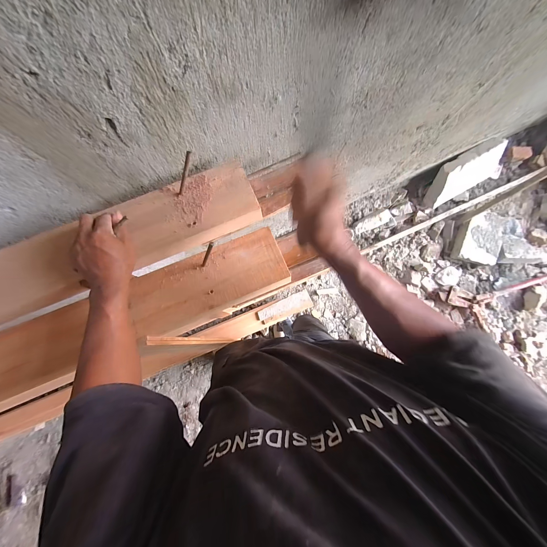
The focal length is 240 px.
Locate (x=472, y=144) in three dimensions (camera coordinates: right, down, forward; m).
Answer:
(0.964, -0.624, 1.146)

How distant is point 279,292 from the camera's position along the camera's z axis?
50.65 inches

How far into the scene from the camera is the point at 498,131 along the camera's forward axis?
111.3 centimetres

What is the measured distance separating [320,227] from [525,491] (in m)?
0.241

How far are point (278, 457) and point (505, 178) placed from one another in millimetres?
1861

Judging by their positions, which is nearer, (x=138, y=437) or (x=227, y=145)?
(x=138, y=437)

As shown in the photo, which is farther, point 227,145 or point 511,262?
point 511,262

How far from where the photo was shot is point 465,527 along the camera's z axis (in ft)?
0.428

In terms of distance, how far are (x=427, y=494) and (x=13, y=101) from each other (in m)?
0.481

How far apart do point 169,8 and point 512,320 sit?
5.882ft

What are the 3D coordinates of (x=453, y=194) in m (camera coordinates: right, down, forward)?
(0.982, -0.431, 1.288)

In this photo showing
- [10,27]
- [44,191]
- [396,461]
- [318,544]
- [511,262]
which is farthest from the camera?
[511,262]

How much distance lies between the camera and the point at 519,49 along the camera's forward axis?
542mm

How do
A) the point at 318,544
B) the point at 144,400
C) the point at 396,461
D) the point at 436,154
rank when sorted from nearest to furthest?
the point at 318,544 → the point at 396,461 → the point at 144,400 → the point at 436,154

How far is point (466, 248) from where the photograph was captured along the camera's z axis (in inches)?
49.17

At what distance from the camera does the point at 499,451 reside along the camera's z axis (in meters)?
0.159

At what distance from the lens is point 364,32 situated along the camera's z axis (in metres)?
0.336

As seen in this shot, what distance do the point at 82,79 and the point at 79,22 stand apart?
0.054m

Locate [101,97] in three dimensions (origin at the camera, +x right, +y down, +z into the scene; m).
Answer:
(-0.197, -0.202, 0.271)

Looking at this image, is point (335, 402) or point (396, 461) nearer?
point (396, 461)

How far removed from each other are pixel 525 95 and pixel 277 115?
3.390ft

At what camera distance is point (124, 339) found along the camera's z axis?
1.119 ft

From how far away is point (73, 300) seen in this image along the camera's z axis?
0.455 meters
